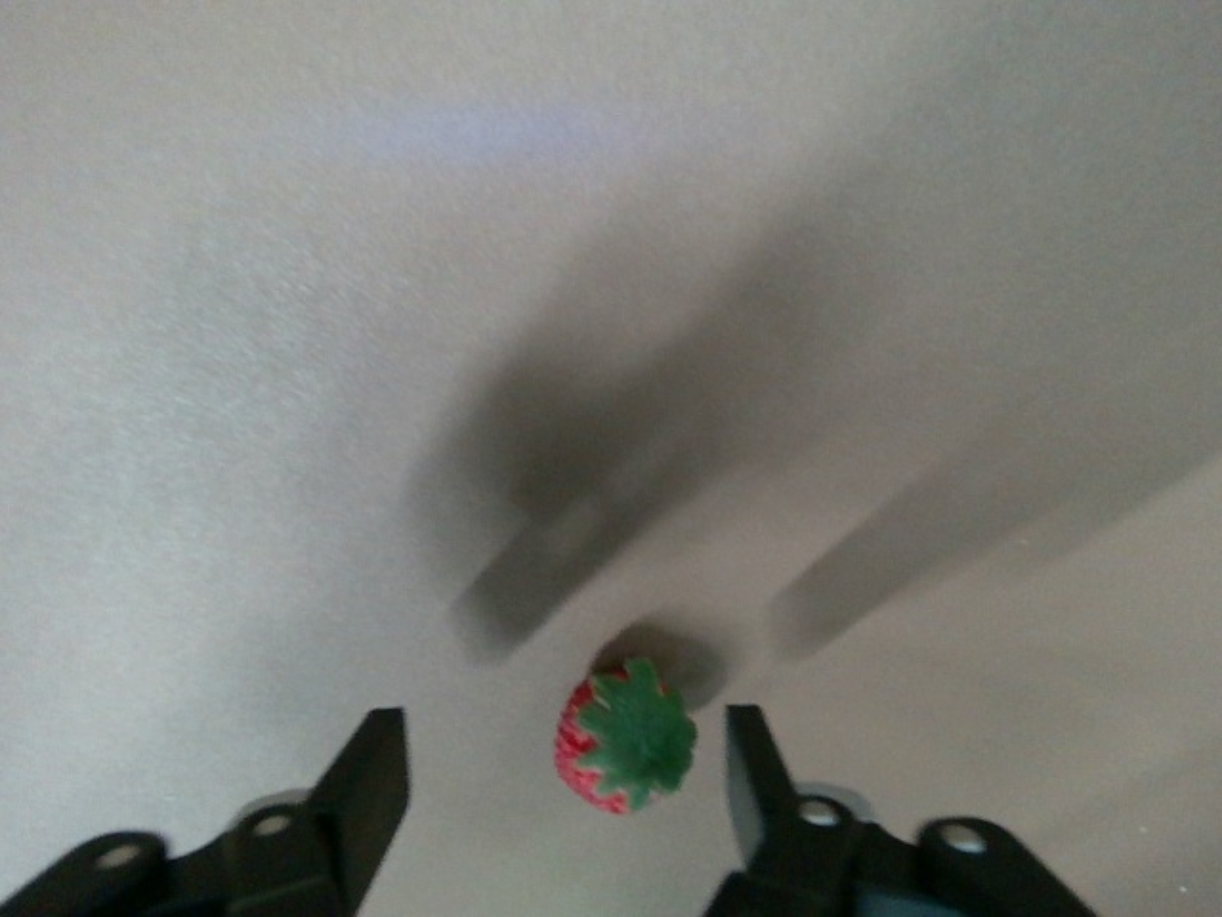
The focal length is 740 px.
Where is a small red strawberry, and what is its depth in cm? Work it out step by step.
Location: (625, 736)
Edges: (558, 771), (683, 708)
Size in the image = sqrt((683 - 558)^2 + (771 - 708)^2) = 140 px
Physical size ≈ 3.2 cm
Distance from the camera = focal length * physical size / size in the image = 740 * 3.2 / 140 = 16.9 cm
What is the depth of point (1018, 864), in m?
0.097
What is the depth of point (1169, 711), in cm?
18.4
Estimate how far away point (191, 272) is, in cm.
13.2
